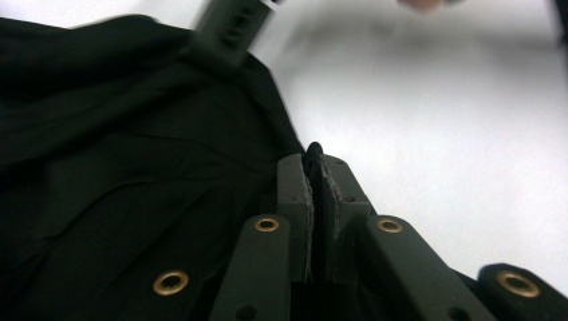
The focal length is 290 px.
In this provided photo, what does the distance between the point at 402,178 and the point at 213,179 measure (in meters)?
0.09

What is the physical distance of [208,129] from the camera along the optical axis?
16.2 cm

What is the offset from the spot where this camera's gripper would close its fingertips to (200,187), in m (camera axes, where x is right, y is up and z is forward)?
(-0.049, -0.005, 0.024)

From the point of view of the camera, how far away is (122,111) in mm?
158

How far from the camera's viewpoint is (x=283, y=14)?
0.20 metres

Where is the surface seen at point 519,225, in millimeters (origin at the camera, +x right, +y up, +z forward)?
(112, -31, 137)

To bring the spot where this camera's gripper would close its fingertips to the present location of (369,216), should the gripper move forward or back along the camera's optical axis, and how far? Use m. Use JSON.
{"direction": "back", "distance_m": 0.037}

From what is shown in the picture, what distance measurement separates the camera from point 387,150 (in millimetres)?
154

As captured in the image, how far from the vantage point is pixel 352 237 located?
78 mm

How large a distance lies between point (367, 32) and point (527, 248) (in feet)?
0.49

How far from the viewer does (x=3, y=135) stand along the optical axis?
0.458 ft

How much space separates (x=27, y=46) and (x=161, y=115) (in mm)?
87

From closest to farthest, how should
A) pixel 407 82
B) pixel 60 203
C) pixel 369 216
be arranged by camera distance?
1. pixel 369 216
2. pixel 60 203
3. pixel 407 82

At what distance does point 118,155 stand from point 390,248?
0.448ft

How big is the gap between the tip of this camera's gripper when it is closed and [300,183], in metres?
0.02

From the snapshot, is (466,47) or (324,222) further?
(466,47)

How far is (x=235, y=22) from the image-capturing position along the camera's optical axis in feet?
0.48

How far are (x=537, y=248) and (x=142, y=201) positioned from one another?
0.18 meters

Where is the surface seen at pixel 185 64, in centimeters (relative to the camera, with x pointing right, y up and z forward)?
(-5.8, 5.7, 17.1)

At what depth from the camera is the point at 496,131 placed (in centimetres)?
16.2

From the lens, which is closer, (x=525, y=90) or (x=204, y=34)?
(x=204, y=34)

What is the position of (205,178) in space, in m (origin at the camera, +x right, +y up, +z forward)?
(-0.038, -0.009, 0.142)

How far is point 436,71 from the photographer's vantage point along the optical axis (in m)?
0.18

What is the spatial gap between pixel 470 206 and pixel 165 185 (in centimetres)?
14.8

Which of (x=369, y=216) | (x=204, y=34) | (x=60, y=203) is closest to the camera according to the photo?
(x=369, y=216)

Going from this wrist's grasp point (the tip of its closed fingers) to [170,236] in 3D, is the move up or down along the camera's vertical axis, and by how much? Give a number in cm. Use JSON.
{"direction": "down", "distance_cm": 2.3}
